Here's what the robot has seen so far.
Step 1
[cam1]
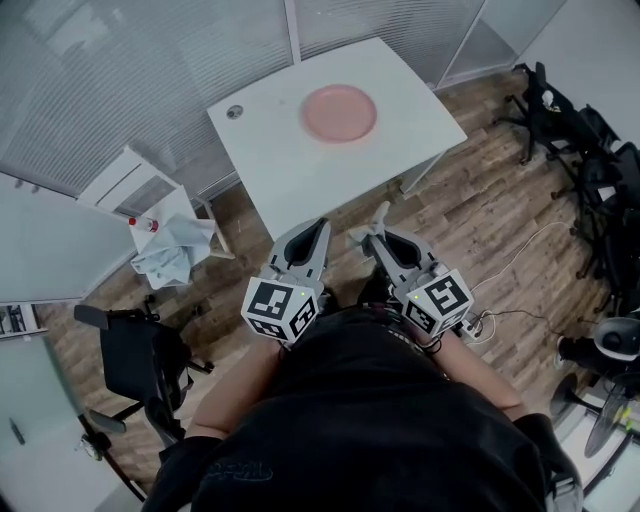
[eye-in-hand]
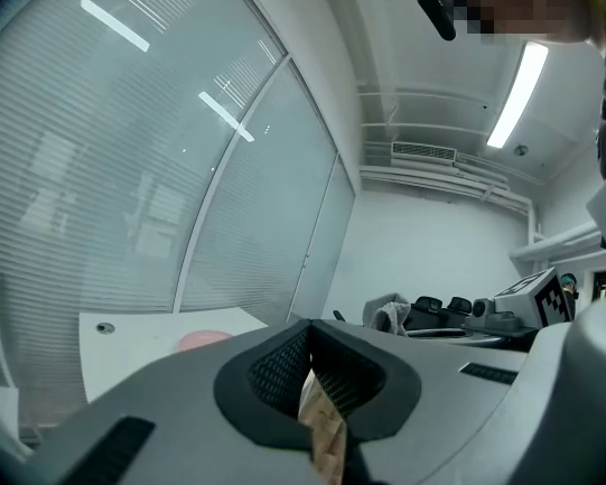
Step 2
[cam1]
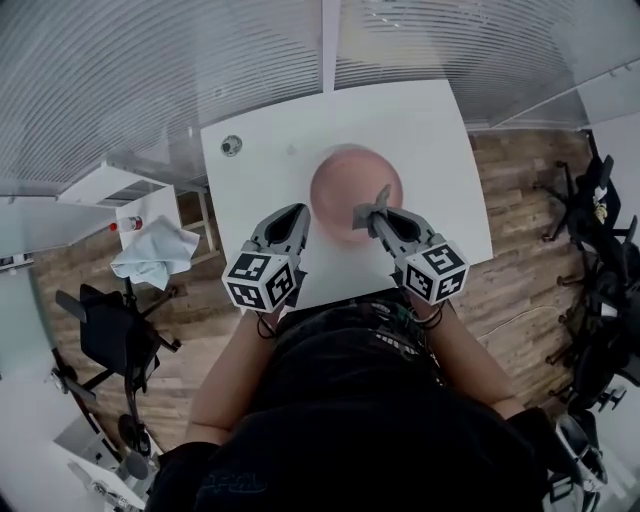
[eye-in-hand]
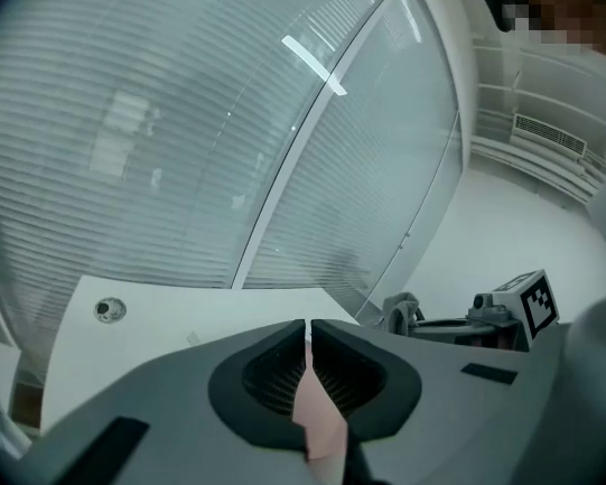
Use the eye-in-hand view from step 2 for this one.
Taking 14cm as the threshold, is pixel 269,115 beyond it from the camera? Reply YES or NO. YES
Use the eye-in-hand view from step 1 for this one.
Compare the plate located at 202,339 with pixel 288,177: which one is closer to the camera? Of the plate located at 202,339 and pixel 288,177, nearest the camera position is the plate located at 202,339.
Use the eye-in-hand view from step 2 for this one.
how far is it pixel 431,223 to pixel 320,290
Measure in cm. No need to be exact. Pixel 320,290 lies at a distance from pixel 431,223 of about 150cm.
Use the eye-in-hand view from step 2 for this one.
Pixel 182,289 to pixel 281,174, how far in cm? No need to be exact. Going straight from pixel 182,289 to pixel 281,174 covers 38cm.
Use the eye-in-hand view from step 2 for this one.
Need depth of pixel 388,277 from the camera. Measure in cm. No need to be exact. The camera is separated from pixel 388,277 by 129cm.
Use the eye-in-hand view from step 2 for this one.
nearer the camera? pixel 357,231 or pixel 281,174 Between pixel 357,231 and pixel 281,174, the lens is nearest to pixel 281,174.
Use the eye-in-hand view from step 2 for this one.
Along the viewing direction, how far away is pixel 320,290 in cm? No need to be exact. The photo places pixel 320,290 at a depth of 70cm.
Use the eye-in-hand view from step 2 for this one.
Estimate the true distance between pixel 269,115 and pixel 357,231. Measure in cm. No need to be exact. Measured point to point, pixel 269,115 and pixel 357,231 are 57cm apart.
